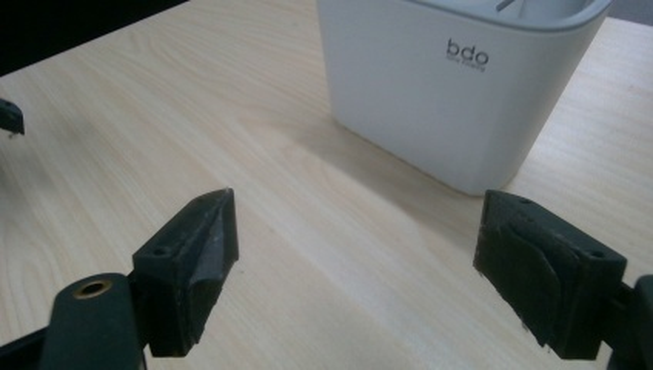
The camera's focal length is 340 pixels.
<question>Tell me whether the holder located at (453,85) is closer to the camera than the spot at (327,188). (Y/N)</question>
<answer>Y.</answer>
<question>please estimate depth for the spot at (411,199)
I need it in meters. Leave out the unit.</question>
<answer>0.220</answer>
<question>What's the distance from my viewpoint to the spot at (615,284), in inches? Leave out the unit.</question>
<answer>2.5</answer>
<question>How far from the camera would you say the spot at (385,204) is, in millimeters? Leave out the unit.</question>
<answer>220</answer>
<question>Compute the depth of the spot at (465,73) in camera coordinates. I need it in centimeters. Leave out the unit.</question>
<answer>15.8</answer>
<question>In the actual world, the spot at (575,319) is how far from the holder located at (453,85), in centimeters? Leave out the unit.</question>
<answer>12.7</answer>
